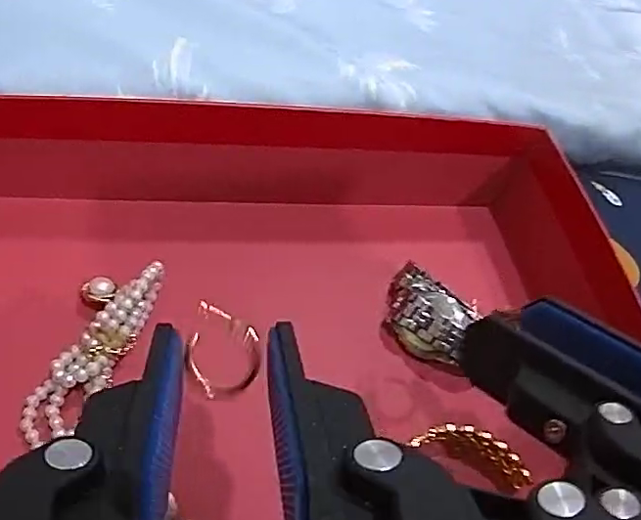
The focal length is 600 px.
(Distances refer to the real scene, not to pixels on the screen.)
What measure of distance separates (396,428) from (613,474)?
10.5cm

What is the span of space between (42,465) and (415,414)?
0.148m

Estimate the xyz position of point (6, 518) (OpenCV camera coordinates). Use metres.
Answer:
(-0.035, 0.032, 0.060)

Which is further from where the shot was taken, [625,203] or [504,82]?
[625,203]

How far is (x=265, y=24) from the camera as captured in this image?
0.807 feet

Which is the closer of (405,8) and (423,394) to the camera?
(423,394)

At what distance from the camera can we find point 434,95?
24.9 cm

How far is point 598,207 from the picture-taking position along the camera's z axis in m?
0.294

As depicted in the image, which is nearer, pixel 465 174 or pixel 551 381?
pixel 551 381

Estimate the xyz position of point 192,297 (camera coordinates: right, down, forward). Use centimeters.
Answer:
(-4.3, 1.3, 20.0)

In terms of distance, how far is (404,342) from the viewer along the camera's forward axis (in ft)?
0.695

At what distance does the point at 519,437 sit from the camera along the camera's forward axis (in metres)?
0.204

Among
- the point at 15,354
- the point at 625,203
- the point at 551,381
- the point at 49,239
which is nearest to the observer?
the point at 551,381

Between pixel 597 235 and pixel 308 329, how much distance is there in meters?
0.112

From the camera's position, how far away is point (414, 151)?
0.226m

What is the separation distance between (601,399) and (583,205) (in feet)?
0.377

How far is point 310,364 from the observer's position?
0.653ft

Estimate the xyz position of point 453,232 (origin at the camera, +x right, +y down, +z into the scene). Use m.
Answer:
(0.057, -0.011, 0.252)

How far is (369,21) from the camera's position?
0.890ft

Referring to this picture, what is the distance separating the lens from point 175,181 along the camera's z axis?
0.684ft

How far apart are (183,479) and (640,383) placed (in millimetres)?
125

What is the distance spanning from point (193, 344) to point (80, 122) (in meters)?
0.081

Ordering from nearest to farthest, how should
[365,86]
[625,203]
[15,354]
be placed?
1. [15,354]
2. [365,86]
3. [625,203]
